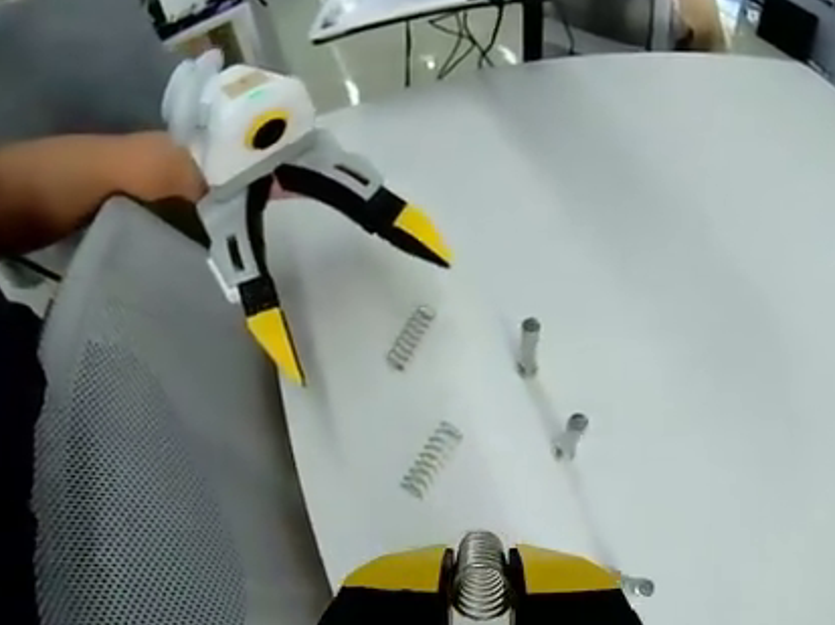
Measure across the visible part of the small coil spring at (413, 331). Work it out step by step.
Real span ≈ 5.6 cm
Edge pixels: (393, 367), (428, 306)
Apparent span = √((428 − 393)² + (367 − 306)²) = 70 px
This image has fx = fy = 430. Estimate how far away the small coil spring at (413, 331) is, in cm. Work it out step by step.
Distance from the camera = focal length × real span / apparent span = 430 × 5.6 / 70 = 34.4 cm
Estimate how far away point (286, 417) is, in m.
0.328
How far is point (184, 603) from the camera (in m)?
0.179
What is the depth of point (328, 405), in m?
0.303
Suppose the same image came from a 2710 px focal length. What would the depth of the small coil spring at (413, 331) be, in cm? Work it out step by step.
Distance from the camera = focal length × real span / apparent span = 2710 × 5.6 / 70 = 216.8 cm
